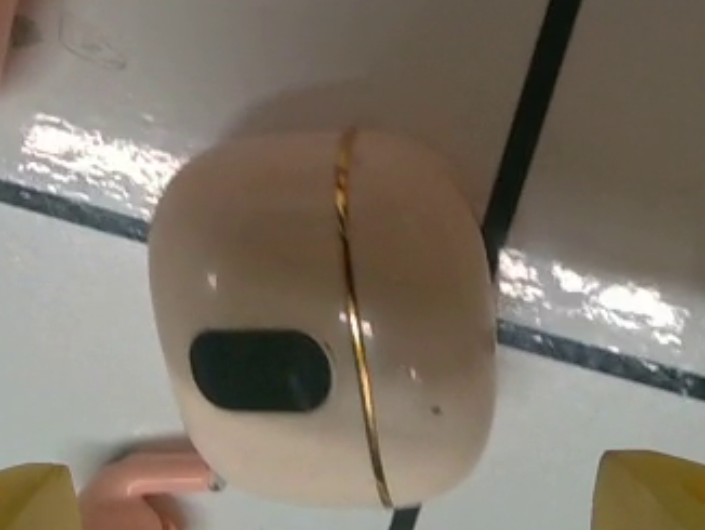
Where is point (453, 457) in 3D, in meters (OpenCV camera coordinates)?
(0.013, 0.026, 0.119)

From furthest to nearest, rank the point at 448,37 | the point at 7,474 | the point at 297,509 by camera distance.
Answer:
the point at 297,509
the point at 448,37
the point at 7,474

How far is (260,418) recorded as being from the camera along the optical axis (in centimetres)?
11.7

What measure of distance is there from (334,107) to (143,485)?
7.5cm

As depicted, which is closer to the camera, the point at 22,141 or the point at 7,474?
the point at 7,474

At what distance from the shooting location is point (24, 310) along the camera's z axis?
140mm

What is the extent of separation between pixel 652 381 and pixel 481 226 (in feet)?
0.111

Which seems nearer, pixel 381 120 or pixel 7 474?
pixel 7 474

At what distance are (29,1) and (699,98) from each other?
0.300 ft

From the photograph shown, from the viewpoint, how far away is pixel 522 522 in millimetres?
141

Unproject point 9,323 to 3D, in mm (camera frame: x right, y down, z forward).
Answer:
(-58, 10, 142)

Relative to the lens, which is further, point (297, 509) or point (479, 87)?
point (297, 509)

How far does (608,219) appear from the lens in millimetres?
116

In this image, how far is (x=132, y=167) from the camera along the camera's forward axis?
12.5 centimetres

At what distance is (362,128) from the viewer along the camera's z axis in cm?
11.6

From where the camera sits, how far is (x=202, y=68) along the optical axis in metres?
0.117

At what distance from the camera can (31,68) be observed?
0.397ft

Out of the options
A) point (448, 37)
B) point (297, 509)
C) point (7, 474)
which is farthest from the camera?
point (297, 509)

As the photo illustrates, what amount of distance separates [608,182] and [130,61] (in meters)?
0.068

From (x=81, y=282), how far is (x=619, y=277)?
0.082 meters

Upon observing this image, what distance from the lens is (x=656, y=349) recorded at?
0.123 m

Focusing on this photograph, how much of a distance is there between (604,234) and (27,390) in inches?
3.89

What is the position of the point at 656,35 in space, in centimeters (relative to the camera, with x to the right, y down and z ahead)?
(3.8, -2.8, 10.5)
